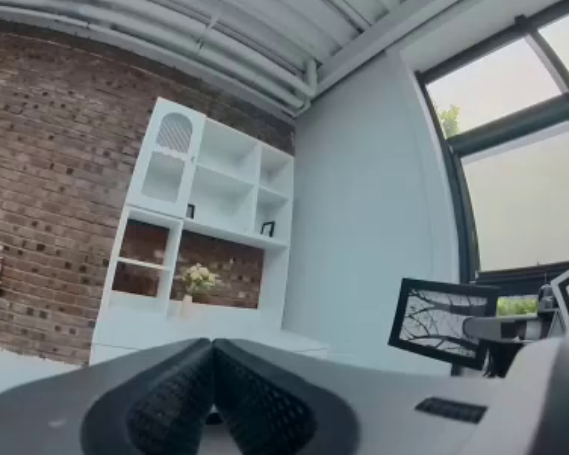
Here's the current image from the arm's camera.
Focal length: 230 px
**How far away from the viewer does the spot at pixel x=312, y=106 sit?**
roughly 84.1 in

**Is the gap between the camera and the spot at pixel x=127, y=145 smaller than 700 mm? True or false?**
false

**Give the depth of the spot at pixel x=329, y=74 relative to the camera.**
roughly 71.7 in

